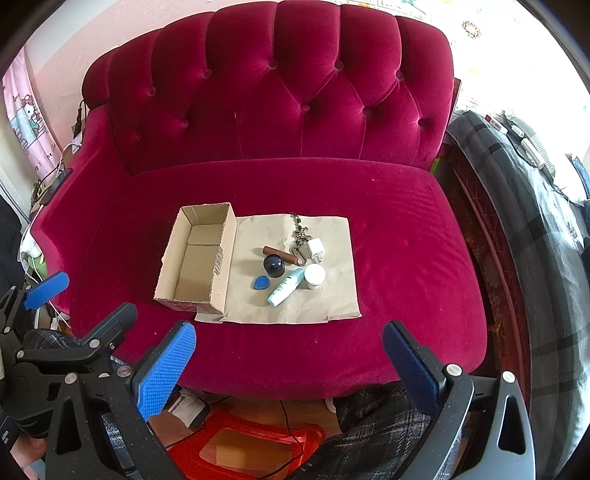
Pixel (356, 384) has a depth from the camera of 13.7 in.
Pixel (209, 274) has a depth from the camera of 17.0 in.
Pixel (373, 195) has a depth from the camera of 21.1 in.
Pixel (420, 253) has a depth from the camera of 18.0 in.
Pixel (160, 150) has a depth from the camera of 23.4 in.
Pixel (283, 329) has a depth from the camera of 15.3 in.
